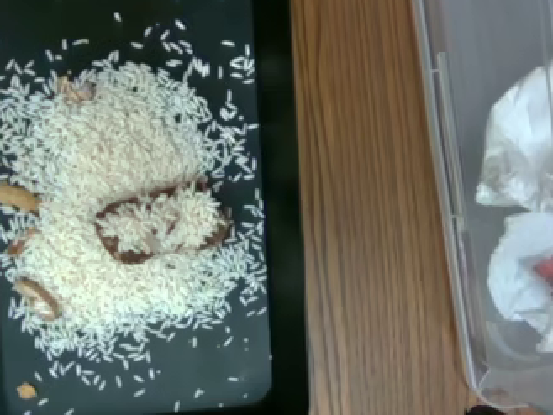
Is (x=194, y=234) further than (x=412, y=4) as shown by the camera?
No

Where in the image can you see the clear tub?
[447,183]

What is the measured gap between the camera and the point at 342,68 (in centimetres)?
32.6

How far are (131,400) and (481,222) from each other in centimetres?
22.2

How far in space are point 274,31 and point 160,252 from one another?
0.459 feet

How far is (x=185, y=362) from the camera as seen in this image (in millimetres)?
300

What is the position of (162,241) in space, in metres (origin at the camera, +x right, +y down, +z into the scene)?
(-0.064, 0.019, 0.296)

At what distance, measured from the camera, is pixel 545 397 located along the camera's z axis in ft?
0.980

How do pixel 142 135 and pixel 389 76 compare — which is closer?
pixel 142 135

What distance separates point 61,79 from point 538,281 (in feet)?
0.887

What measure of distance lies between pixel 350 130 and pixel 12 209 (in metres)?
0.194

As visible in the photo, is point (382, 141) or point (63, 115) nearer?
point (63, 115)

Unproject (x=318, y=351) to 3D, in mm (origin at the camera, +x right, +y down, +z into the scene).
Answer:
(23, 85, 321)

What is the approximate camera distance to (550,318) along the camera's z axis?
288mm

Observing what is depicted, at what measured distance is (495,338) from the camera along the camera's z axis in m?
0.338

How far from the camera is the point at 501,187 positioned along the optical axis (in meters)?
0.311

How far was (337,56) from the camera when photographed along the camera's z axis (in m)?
0.325

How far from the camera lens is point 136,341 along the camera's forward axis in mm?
293
